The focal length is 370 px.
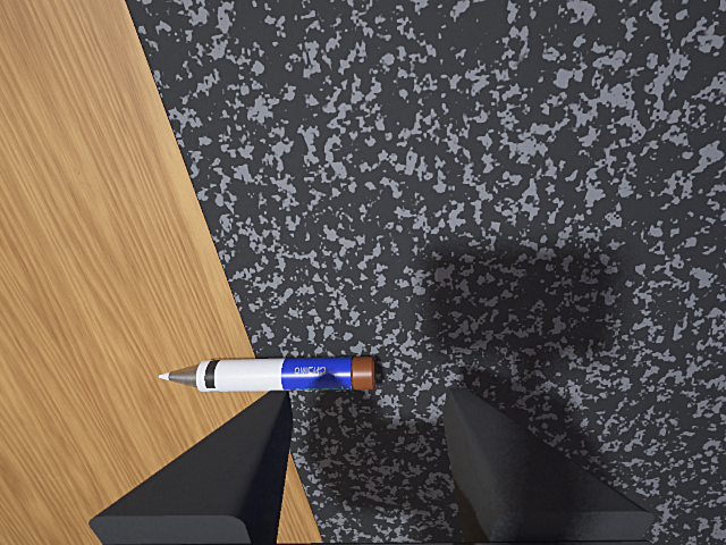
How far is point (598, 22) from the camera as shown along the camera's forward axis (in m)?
0.116

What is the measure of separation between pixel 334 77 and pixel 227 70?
3.8 cm

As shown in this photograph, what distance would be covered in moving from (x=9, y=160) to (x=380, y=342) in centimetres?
16.5

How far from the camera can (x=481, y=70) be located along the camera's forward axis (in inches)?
4.82

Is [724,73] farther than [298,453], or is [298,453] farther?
[298,453]

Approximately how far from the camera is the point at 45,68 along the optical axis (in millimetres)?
133

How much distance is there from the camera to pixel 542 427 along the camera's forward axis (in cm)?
16.4

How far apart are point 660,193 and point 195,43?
0.171 metres

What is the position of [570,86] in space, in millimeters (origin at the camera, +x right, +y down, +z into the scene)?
(69, -62, 122)

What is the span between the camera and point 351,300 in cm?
15.2

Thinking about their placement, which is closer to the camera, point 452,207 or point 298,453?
point 452,207

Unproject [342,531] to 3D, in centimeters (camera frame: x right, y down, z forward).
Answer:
(-1.1, 13.7, 19.4)

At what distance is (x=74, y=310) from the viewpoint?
0.537ft

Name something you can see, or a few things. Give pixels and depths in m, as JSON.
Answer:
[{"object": "marker", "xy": [279, 374], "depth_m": 0.151}]

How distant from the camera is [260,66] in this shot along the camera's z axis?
127 mm

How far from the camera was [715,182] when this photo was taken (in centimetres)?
12.7

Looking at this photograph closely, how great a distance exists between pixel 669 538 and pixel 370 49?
0.843ft
